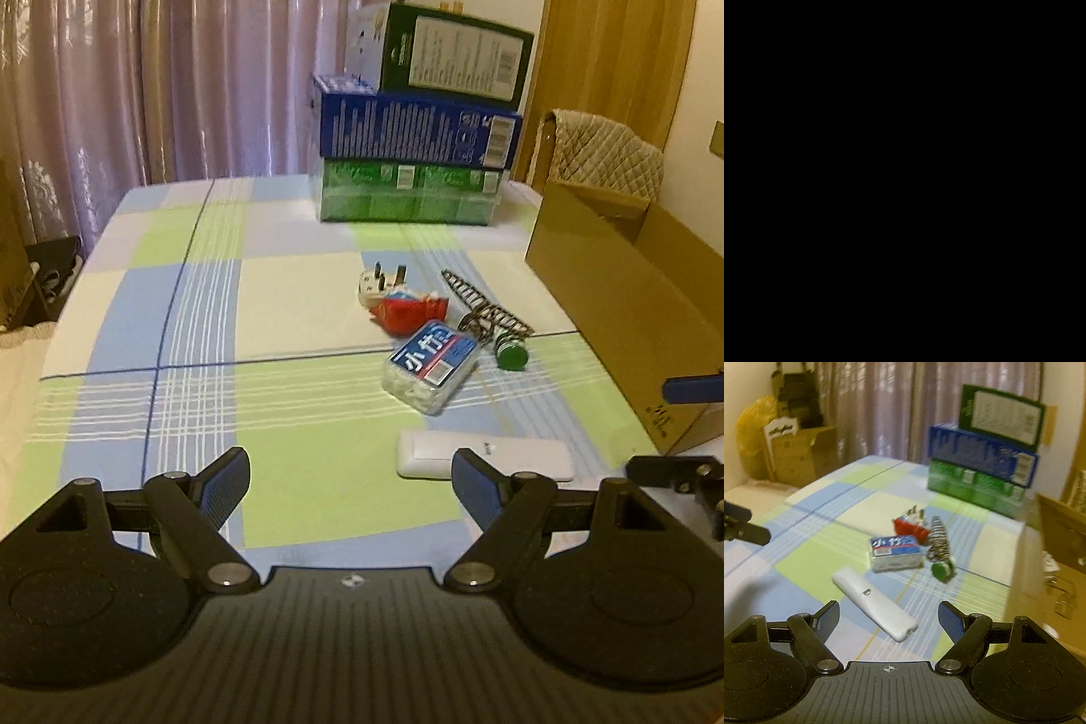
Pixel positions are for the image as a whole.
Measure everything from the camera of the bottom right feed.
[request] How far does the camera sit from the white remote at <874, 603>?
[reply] Estimated at 273 millimetres.
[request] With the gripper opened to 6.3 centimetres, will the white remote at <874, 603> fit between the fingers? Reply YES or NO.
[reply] YES
